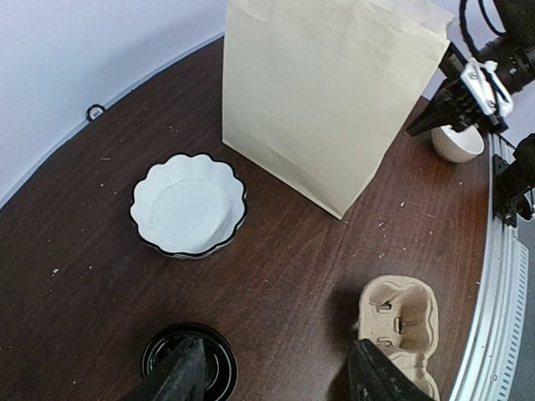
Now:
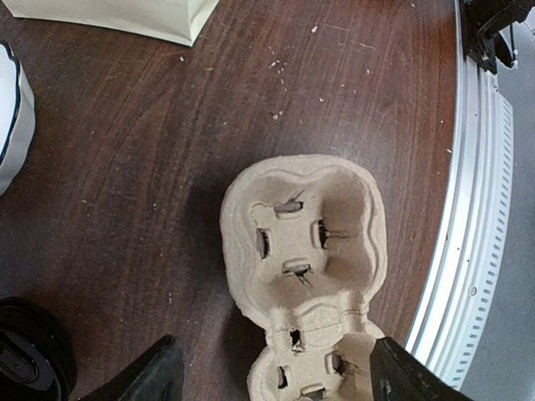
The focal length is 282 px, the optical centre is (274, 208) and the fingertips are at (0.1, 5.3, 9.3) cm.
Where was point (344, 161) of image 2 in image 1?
[419, 281]
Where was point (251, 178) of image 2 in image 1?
[376, 283]
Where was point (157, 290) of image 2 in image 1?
[302, 342]
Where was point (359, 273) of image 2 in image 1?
[422, 344]
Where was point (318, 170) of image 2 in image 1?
[406, 284]
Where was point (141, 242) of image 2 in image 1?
[299, 312]
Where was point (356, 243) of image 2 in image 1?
[421, 326]
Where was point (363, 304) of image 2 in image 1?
[424, 360]
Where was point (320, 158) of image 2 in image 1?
[407, 278]
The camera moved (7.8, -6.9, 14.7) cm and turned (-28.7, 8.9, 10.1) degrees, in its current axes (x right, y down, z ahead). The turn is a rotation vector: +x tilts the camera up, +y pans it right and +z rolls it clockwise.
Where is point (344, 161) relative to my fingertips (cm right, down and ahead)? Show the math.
In image 1: (419, 281)
Lens distortion: too large to triangulate
Depth by eye ~ 17.2 cm
Right of the camera ~ 4.4 cm
Down from the camera ~ -3.0 cm
From the fingertips = (right, down, depth) - fingertips = (4.4, -3.0, 17.2) - (0.1, 5.3, 9.3) = (4.3, -8.3, 7.9) cm
Is that point where the fingertips would close? no
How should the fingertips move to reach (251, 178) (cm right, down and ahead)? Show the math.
In image 1: (376, 283)
Lens distortion: too large to triangulate
Depth by eye ~ 15.6 cm
Right of the camera = (x - centre x) * depth / focal length = (251 - 274) * 15.6 / 282 = -1.3 cm
Down from the camera = (y - centre y) * depth / focal length = (178 - 208) * 15.6 / 282 = -1.7 cm
From the fingertips = (right, down, depth) - fingertips = (-1.3, -1.7, 15.6) - (0.1, 5.3, 9.3) = (-1.4, -7.0, 6.3) cm
Is that point where the fingertips would close? no
